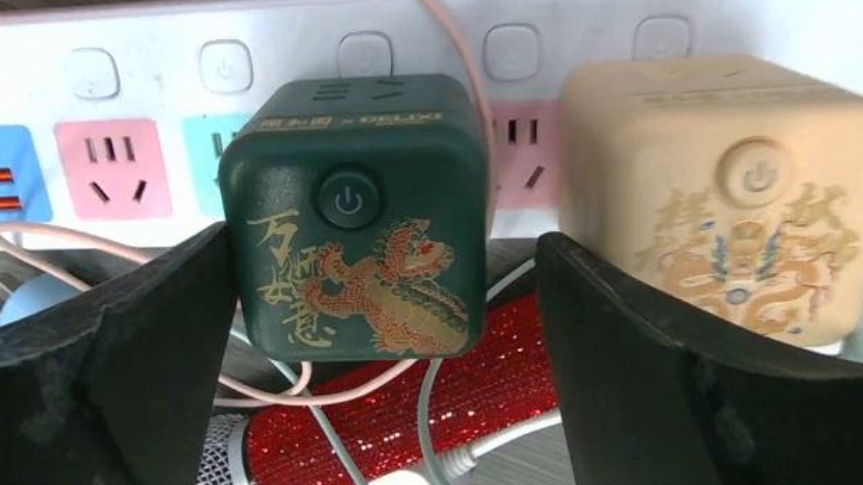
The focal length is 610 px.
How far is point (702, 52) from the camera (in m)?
0.169
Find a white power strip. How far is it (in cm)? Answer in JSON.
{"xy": [159, 70], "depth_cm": 18.1}
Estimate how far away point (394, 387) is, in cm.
21.4
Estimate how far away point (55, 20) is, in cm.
17.8
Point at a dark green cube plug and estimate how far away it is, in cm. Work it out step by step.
Position in the image: (353, 168)
Edge pixels: (228, 225), (484, 213)
Size in pixels = sqrt((484 - 228)**2 + (225 - 213)**2) = 256 px
Real size ~ 5.5 cm
Distance from the camera = focal length * real size / size in pixels = 610 * 5.5 / 256 = 13.1 cm
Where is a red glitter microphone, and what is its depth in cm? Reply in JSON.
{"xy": [493, 391], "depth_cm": 20.8}
